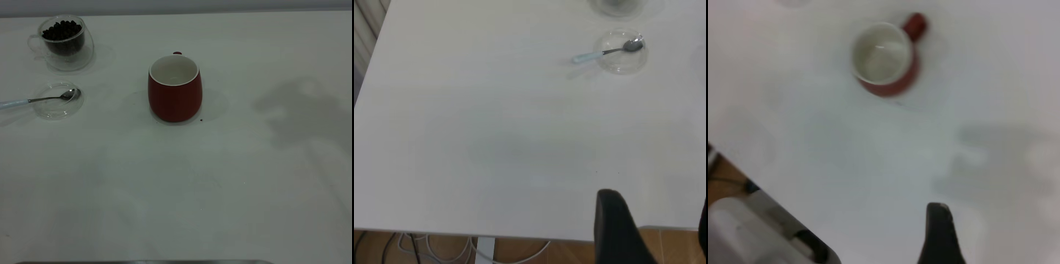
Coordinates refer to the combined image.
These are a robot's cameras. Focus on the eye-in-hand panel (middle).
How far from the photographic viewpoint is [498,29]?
0.599 metres

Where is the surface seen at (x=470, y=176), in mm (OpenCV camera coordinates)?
(-90, 59, 483)

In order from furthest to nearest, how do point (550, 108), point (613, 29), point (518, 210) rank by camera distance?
point (613, 29) → point (550, 108) → point (518, 210)

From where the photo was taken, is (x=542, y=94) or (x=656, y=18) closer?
(x=542, y=94)

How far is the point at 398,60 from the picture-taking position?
1.878 feet

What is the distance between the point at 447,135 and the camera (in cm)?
51.2

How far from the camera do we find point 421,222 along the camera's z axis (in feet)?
1.499

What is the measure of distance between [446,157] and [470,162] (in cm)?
3.7

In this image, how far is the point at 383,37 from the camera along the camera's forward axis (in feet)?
1.948

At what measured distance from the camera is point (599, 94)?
1.764 ft

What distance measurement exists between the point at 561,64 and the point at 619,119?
0.135 m

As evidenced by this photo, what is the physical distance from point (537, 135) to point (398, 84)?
0.801ft

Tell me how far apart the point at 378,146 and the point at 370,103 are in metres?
0.079

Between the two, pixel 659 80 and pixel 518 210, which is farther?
pixel 659 80

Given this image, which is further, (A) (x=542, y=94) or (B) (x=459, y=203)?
(A) (x=542, y=94)

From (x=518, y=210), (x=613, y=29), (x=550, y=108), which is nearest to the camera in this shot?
(x=518, y=210)

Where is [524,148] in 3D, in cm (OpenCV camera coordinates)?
(-1.4, 1.9, 50.0)

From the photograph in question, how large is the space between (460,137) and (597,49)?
0.274 meters

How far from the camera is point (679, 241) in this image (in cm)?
113.4

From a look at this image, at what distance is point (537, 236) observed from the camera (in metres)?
0.446

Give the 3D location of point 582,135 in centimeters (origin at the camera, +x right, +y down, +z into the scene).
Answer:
(7.3, -0.1, 50.8)

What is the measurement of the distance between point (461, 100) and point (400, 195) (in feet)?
0.554

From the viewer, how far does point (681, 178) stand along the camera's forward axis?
47.6 cm
